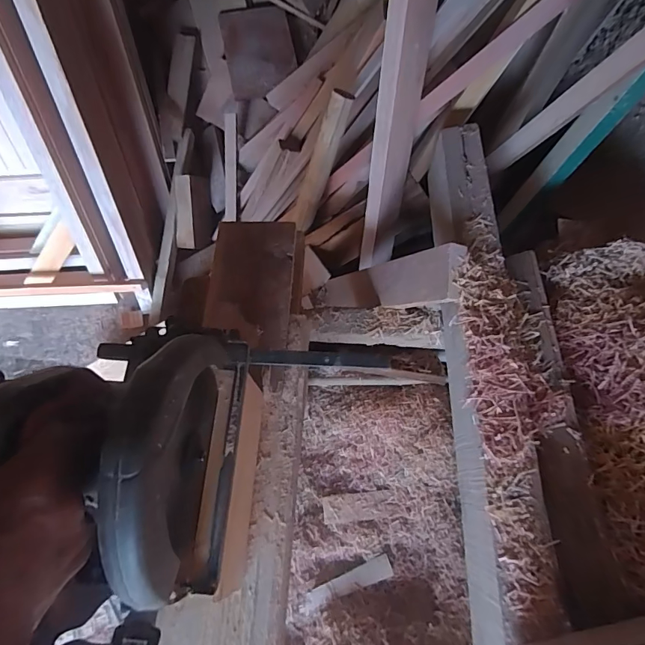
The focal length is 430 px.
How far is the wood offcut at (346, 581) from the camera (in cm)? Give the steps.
Edges: (300, 605), (391, 565)
Actual size ≈ 24.2 cm
Size in pixels = √((391 - 300)² + (605 - 565)²) = 99 px
Distance from the camera = focal length × actual size / size in pixels = 430 × 24.2 / 99 = 105.1 cm
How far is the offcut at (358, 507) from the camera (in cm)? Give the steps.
Edges: (322, 511), (393, 503)
Actual size ≈ 17.9 cm
Size in pixels = √((393 - 322)² + (511 - 503)²) = 71 px
Distance from the camera = focal length × actual size / size in pixels = 430 × 17.9 / 71 = 108.4 cm
